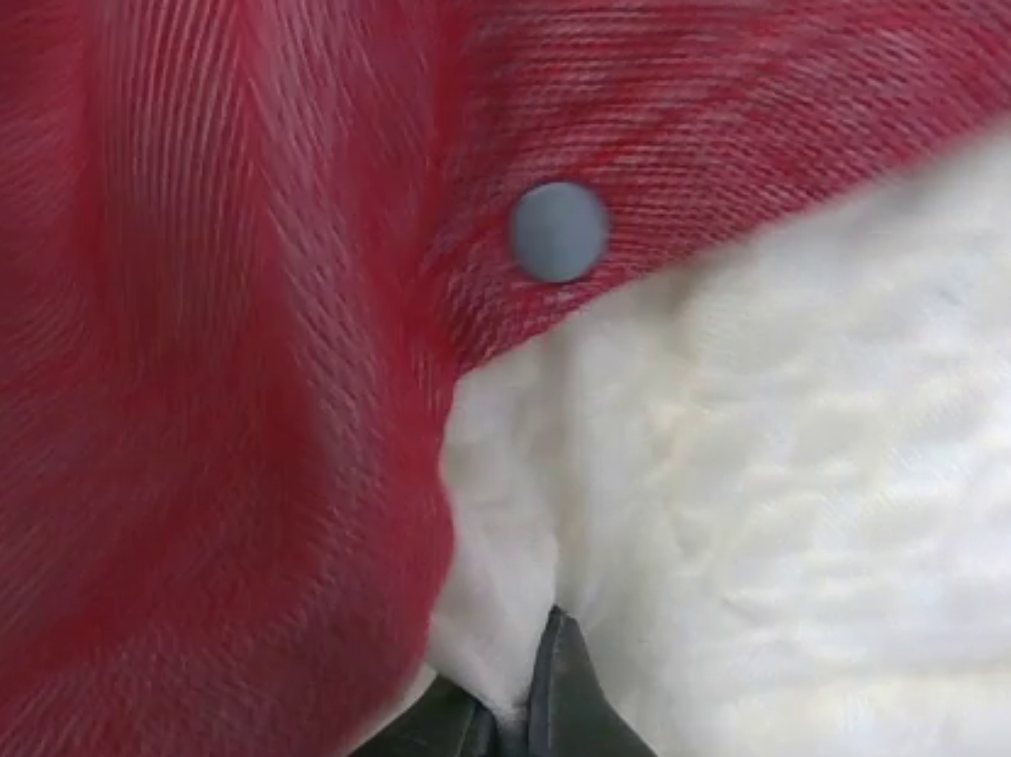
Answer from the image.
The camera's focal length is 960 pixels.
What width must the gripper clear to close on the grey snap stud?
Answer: 12 millimeters
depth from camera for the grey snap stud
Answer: 114 millimeters
